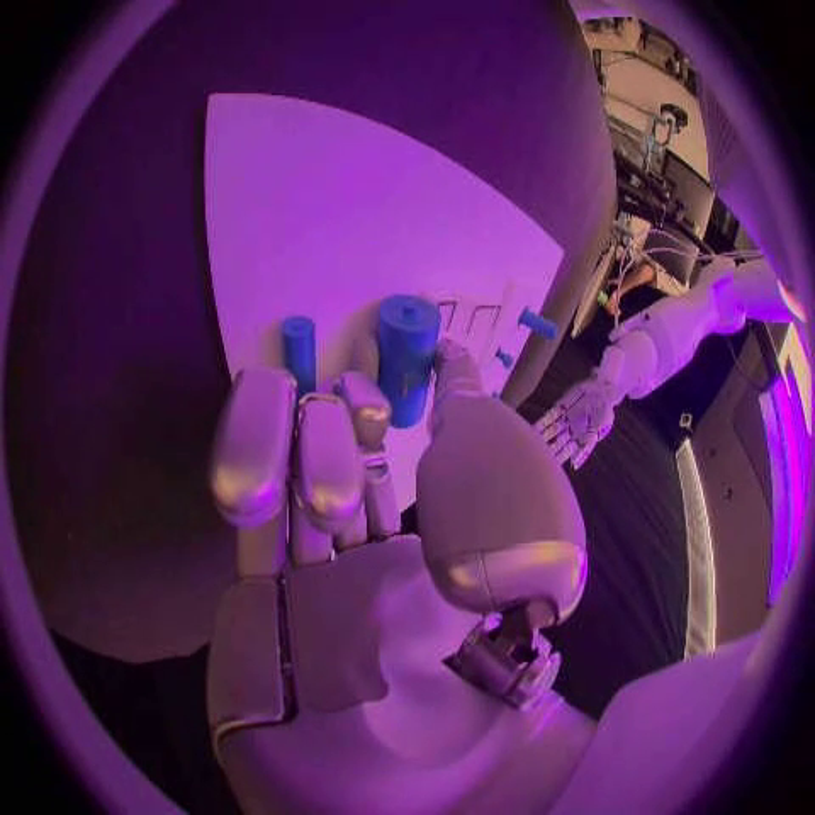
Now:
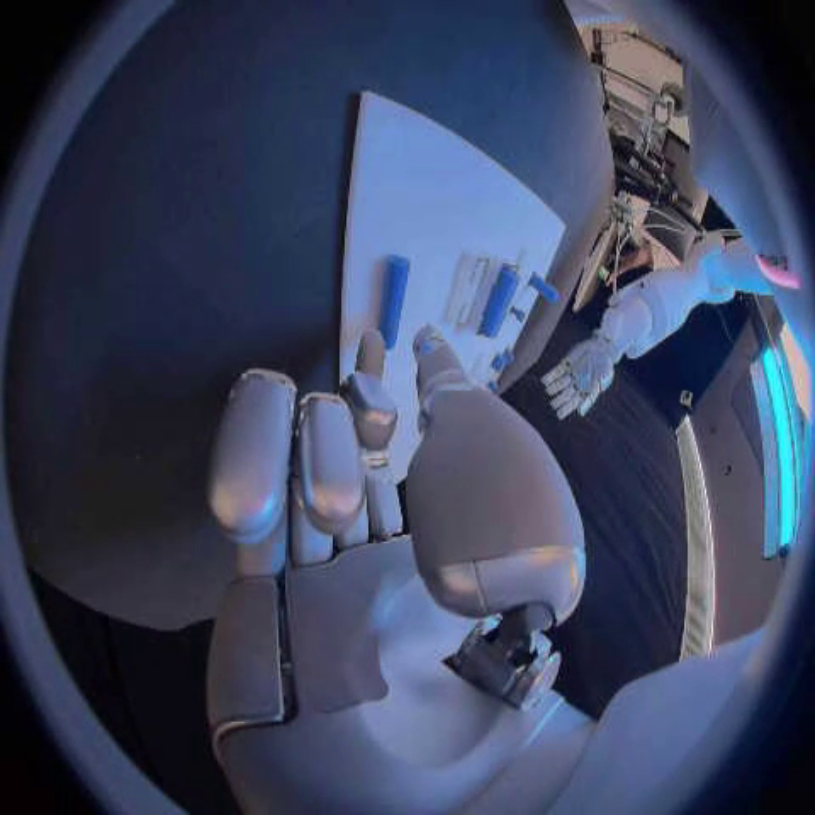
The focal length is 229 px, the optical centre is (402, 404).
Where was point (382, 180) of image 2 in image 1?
[266, 213]
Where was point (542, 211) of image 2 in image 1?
[535, 235]
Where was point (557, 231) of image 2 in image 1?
[554, 258]
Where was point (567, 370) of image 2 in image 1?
[562, 414]
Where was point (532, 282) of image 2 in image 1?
[522, 320]
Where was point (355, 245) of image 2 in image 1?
[237, 312]
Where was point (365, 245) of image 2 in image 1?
[253, 309]
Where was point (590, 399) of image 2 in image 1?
[586, 450]
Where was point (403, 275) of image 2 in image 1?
[305, 350]
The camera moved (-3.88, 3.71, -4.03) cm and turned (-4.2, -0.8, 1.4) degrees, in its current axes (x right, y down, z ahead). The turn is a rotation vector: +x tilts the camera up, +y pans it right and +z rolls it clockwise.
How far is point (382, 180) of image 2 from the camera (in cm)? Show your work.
Match in image 1: (266, 213)
Lens distortion: too large to triangulate
Depth by eye ≈ 9.9 cm
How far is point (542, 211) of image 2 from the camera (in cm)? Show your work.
Match in image 1: (535, 235)
Lens distortion: too large to triangulate
Depth by eye ≈ 21.7 cm
